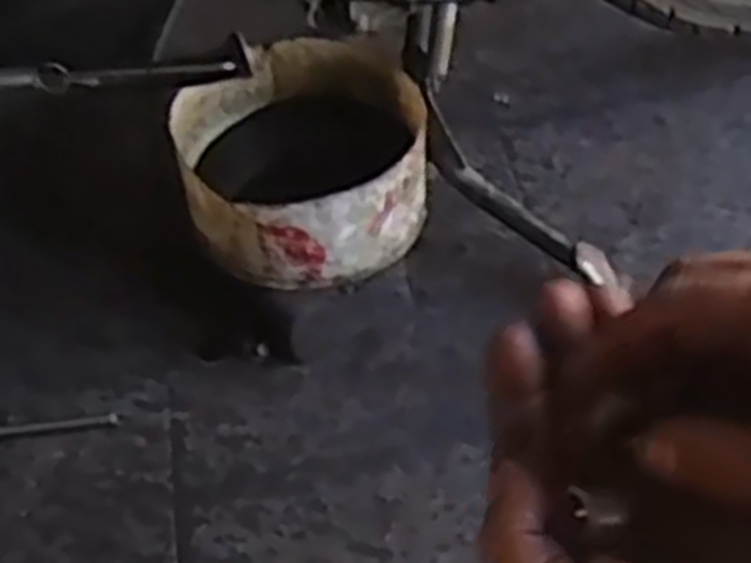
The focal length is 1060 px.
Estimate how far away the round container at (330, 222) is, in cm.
78.7
